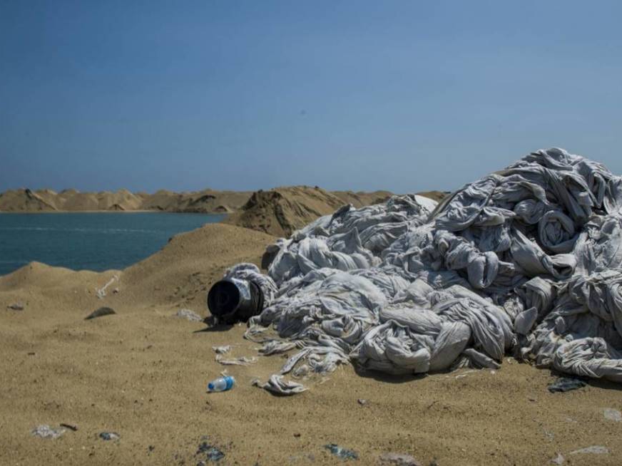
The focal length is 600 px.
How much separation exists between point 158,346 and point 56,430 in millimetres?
2306

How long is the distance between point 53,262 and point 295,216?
9.13 meters

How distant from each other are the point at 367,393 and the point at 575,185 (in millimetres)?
3703

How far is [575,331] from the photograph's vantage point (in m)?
5.83

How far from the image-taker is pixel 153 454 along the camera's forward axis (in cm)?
398

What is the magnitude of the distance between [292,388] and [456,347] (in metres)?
1.62

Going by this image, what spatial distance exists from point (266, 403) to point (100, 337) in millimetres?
2828

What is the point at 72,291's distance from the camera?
10.1 m

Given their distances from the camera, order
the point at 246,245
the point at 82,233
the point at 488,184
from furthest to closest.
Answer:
the point at 82,233 > the point at 246,245 > the point at 488,184

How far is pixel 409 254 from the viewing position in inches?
285

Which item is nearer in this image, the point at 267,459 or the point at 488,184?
the point at 267,459

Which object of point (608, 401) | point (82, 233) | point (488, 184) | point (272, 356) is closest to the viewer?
point (608, 401)

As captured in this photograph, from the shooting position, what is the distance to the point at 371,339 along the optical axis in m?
5.81

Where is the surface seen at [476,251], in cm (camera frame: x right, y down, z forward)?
(185, 20, 676)

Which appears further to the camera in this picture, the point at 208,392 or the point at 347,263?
the point at 347,263

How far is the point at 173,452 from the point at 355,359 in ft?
7.52

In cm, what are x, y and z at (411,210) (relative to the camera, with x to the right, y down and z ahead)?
(145, -32, 867)

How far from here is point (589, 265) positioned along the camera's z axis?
21.2 ft

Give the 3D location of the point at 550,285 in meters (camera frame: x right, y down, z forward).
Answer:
(2.49, 0.55, 6.32)

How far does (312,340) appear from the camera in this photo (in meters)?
6.31

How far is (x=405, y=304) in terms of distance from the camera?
6.41 meters

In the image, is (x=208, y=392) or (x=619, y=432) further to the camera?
(x=208, y=392)

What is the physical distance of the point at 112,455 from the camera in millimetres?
3950
